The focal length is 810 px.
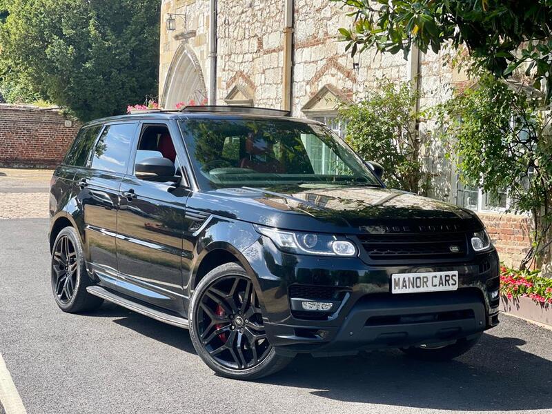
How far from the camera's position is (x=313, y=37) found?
1639cm

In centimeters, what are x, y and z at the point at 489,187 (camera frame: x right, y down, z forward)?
(254, -23, 962)

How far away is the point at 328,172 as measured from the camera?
6762 mm

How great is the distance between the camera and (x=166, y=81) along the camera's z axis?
83.6 feet

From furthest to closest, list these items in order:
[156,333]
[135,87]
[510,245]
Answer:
[135,87] > [510,245] > [156,333]

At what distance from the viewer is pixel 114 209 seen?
6.89m

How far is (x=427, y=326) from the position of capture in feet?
16.9

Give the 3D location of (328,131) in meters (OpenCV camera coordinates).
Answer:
(0.48, -0.69, 7.40)

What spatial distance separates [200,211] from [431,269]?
169 centimetres

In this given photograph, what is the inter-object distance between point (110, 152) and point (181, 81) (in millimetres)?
17808

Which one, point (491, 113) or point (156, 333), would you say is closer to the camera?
point (156, 333)

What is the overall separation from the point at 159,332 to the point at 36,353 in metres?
1.21

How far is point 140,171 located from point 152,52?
3376 centimetres

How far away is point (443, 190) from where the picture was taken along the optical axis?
12.5 metres

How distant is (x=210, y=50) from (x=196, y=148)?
1526 centimetres

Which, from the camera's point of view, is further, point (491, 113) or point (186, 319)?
point (491, 113)

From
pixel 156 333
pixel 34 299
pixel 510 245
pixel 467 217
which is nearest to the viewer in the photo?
pixel 467 217

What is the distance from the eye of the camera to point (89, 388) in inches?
208

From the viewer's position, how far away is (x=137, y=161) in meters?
6.87

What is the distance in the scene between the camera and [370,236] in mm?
5117

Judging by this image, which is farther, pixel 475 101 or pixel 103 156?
pixel 475 101

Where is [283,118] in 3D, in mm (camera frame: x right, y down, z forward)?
(70, -778, 7090)

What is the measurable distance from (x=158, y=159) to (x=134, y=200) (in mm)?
589
